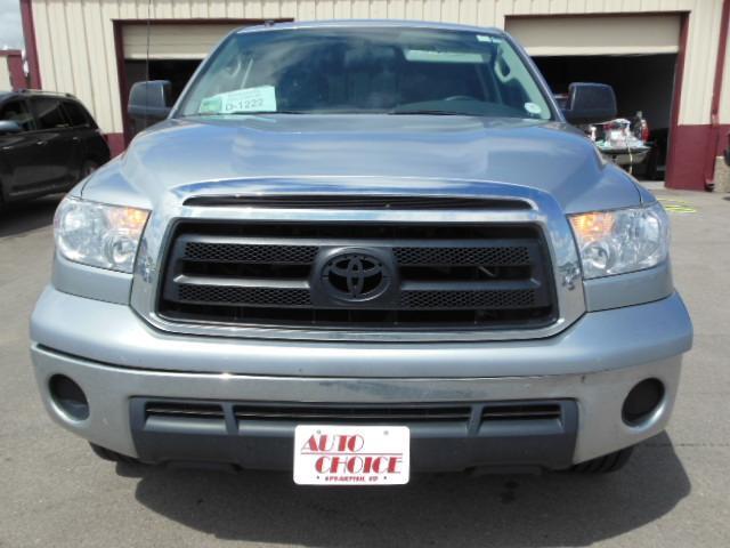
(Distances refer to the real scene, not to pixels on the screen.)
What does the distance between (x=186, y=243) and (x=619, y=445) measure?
145cm

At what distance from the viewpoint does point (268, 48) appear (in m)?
3.50

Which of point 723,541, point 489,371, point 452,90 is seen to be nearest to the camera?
point 489,371

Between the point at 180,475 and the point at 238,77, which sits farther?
the point at 238,77

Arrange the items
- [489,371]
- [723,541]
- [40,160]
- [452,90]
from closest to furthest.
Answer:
[489,371], [723,541], [452,90], [40,160]

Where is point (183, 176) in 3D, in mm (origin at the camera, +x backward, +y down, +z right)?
(-2055, -292, -545)

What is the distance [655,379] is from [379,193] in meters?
1.02

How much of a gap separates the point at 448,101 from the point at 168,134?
131 cm

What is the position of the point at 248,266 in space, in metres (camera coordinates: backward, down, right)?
(-2.06, -0.02, -0.35)

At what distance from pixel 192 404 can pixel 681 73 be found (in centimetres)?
1235

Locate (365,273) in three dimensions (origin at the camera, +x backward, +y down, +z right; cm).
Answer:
(-195, 0, 0)

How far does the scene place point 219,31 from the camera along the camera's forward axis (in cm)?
1191

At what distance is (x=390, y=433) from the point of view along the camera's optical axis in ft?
6.45

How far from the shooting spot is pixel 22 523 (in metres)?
2.45

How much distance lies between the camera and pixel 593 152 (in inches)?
96.8

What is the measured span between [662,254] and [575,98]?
157 cm

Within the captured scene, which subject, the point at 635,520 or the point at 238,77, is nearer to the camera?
the point at 635,520

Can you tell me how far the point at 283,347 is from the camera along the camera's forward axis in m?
1.94

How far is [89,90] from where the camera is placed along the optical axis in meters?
11.8

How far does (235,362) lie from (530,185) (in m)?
0.99

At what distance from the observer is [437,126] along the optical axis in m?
2.64

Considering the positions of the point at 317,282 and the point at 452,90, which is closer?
the point at 317,282

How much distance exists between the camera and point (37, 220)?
9227 mm
